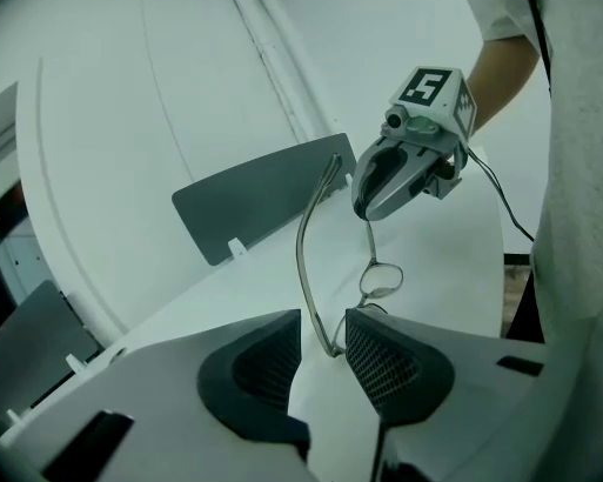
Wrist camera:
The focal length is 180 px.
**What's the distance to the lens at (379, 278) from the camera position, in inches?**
About 8.5 inches

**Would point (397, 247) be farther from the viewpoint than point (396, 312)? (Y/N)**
Y

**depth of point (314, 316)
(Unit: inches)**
About 7.9 inches

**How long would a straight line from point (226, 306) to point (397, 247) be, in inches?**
About 12.6 inches

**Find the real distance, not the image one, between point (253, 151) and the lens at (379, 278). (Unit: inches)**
About 27.1 inches

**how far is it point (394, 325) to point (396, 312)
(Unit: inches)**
About 4.3 inches

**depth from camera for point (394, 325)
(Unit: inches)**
About 2.9 inches

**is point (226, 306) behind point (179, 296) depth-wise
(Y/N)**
N

